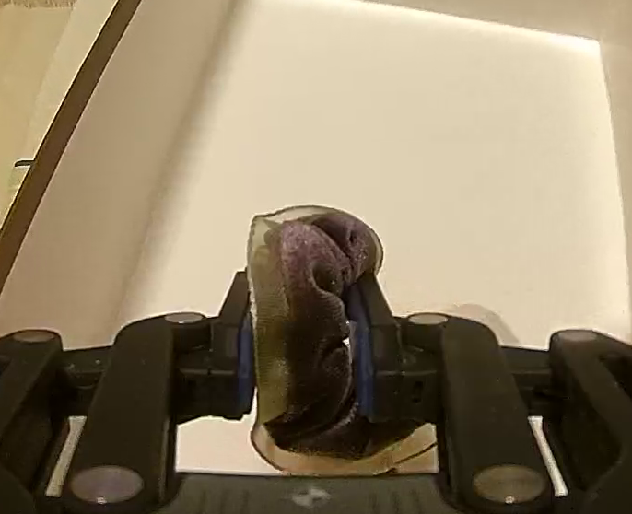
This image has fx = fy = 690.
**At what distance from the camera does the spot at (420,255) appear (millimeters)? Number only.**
326

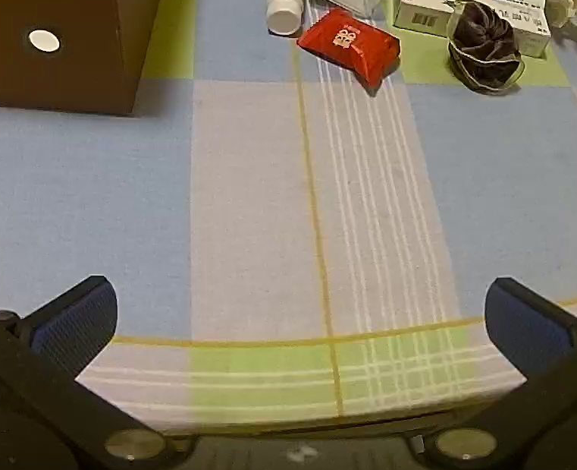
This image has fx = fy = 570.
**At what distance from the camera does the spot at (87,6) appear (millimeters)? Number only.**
253

